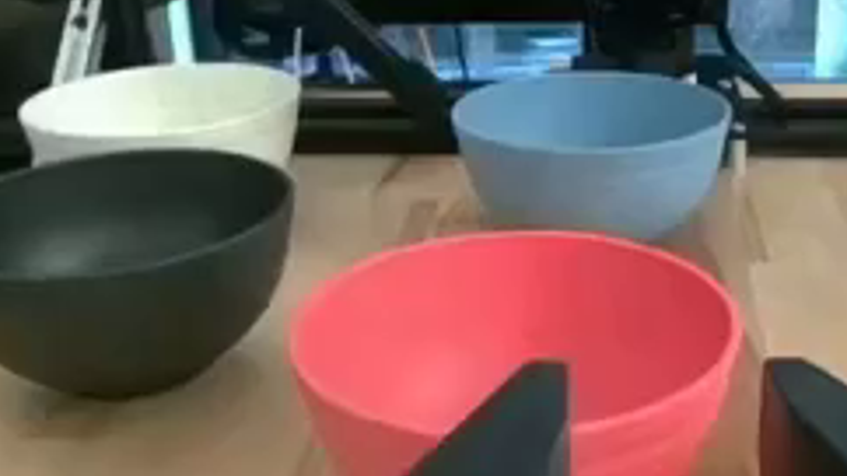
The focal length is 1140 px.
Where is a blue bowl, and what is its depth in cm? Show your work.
Position in the image: (614, 180)
Opposite edges: (463, 157), (719, 157)
Span in pixels = 719 − 463 = 256 px
True span ≈ 13.2 cm
Distance from the camera = focal length × true span ÷ span in pixels = 1140 × 13.2 ÷ 256 = 58.8 cm
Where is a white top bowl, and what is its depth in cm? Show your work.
Position in the image: (78, 106)
Opposite edges: (22, 111), (295, 115)
Span in pixels = √((295 − 22)² + (115 − 111)²) = 273 px
True span ≈ 15.5 cm
Distance from the camera = focal length × true span ÷ span in pixels = 1140 × 15.5 ÷ 273 = 64.7 cm
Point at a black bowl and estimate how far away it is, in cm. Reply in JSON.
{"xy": [71, 239], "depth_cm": 52.3}
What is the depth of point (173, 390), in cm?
48.7
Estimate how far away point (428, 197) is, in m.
0.701
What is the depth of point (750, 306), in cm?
55.5
